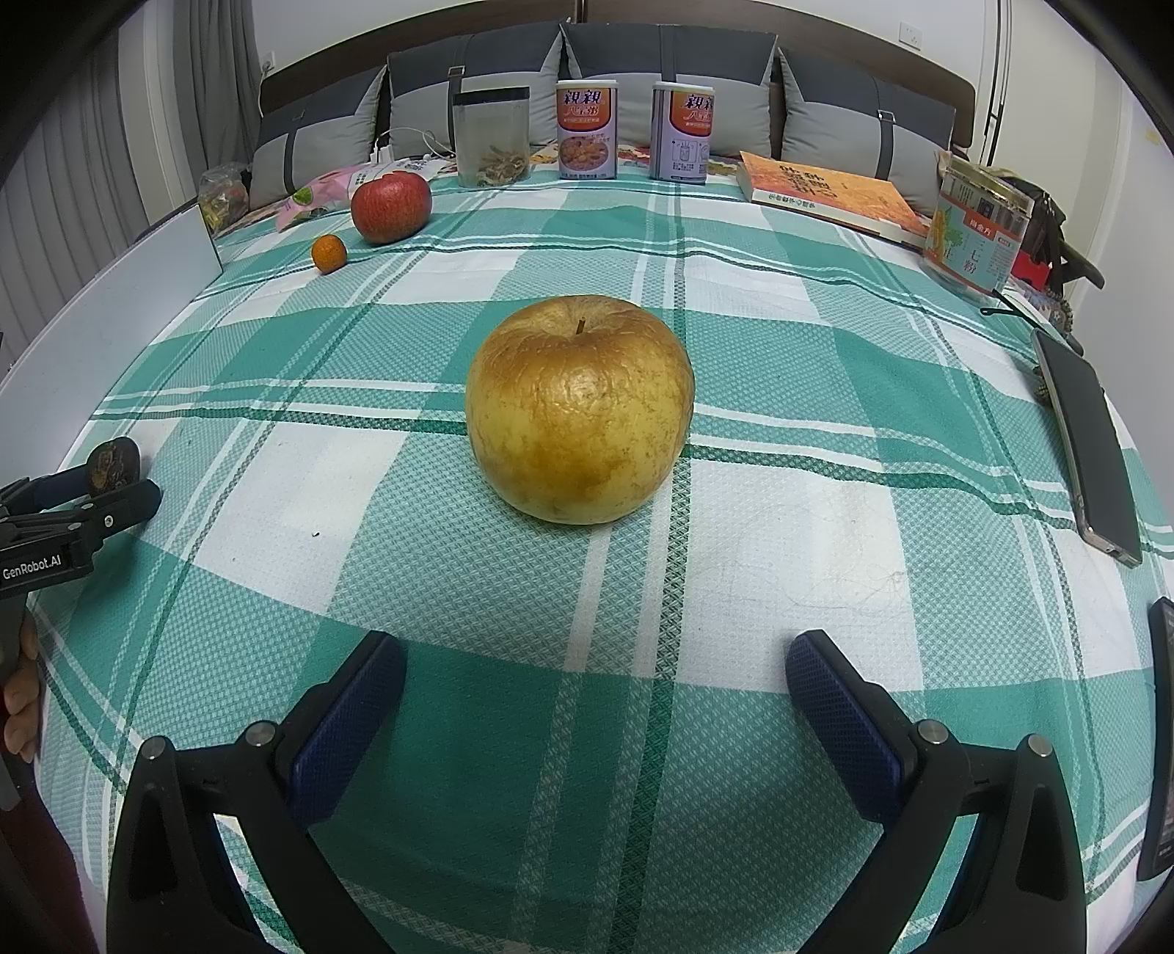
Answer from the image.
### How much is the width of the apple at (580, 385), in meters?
Around 0.059m.

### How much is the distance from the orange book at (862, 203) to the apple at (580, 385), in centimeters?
Around 47.4cm.

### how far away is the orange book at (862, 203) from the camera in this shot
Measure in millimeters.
Around 337mm.

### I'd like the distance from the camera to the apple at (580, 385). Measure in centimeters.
Around 10.0cm.

